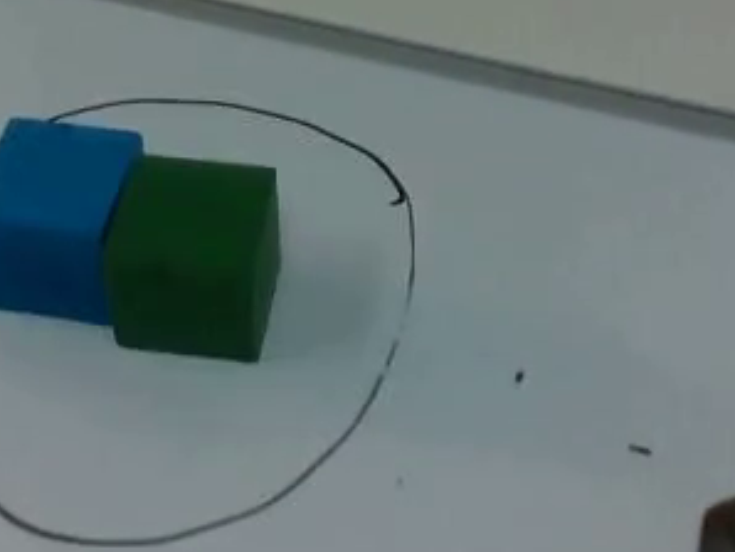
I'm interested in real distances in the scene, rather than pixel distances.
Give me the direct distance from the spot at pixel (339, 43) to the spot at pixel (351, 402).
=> My estimate is 19.2 centimetres.
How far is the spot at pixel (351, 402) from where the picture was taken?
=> Approximately 50.3 centimetres.
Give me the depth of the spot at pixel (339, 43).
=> Around 63.3 centimetres.
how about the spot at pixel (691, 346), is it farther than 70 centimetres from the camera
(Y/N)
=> N
